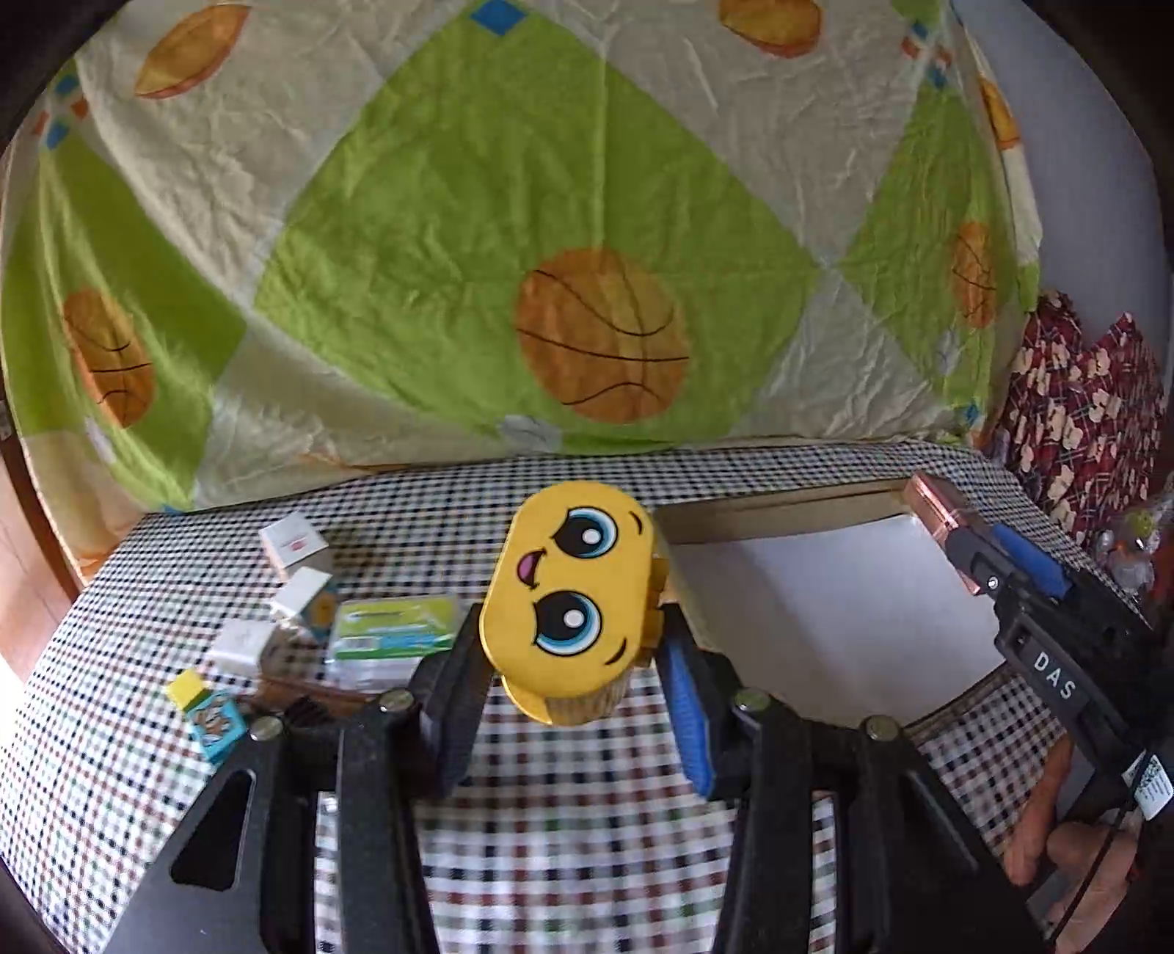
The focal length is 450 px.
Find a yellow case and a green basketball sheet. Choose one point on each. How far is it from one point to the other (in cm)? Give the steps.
Yellow case: pixel (569, 588), depth ≈ 10.5 cm
Green basketball sheet: pixel (514, 221), depth ≈ 29.7 cm
Difference in the image plane ≈ 24.1 cm
Depth difference = 29.7 - 10.5 = 19.2 cm
Distance = sqrt(difference in the image plane^2 + depth difference^2) = sqrt(24.1^2 + 19.2^2) = 30.8 cm
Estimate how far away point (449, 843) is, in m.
0.151
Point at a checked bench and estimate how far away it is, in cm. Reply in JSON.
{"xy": [588, 845], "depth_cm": 15.3}
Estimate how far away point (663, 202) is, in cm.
30.7
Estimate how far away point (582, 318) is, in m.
0.350
